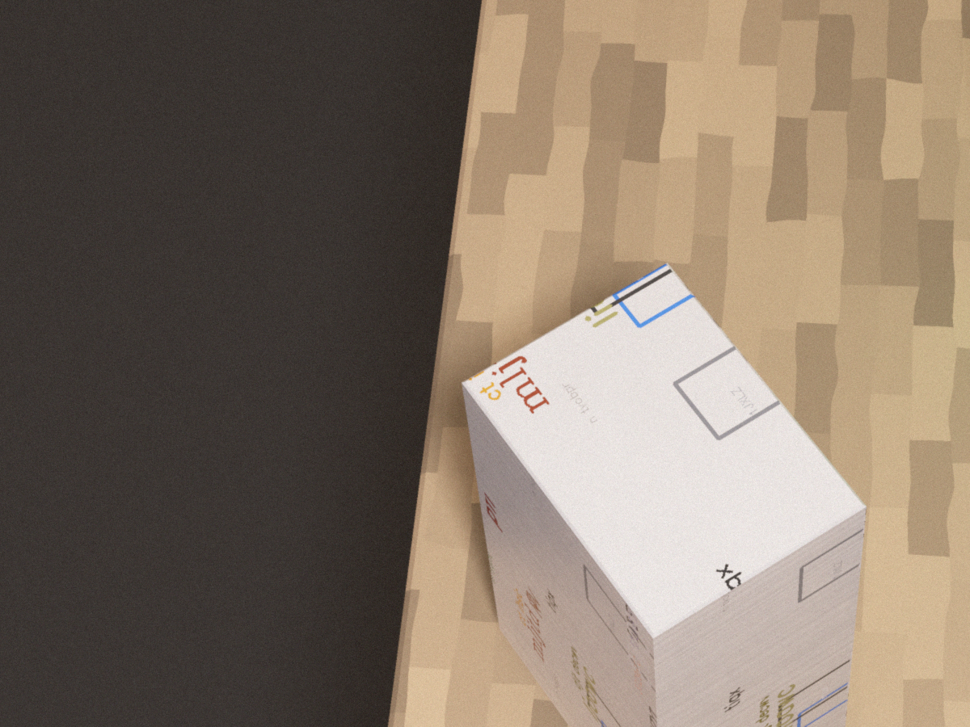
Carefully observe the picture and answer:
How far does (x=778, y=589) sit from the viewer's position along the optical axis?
0.769 metres

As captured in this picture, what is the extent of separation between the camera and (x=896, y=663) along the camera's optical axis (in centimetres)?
91.1

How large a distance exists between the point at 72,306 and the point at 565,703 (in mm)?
973

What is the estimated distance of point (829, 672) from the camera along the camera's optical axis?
842mm

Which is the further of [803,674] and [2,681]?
[2,681]

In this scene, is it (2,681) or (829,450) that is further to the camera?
(2,681)

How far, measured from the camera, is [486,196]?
1.013 meters

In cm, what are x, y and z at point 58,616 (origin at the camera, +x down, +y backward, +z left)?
(15.1, -170.1, 25.5)

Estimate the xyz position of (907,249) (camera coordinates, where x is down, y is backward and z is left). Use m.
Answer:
(-0.040, -0.990, -0.147)

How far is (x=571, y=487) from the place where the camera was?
769mm

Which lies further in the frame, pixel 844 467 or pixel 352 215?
pixel 352 215

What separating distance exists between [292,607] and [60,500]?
0.540 feet

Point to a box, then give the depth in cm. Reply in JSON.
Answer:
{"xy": [664, 524], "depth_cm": 76.1}

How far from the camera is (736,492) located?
2.507ft

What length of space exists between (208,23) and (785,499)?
1218 millimetres

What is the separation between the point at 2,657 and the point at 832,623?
963 mm

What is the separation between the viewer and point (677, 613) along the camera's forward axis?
747mm

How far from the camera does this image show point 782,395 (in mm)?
964
